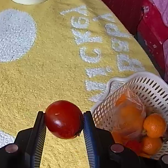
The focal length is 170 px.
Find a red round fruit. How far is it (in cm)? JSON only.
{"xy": [64, 123], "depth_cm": 10.9}
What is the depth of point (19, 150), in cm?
7.8
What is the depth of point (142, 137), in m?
0.24
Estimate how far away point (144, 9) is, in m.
1.17
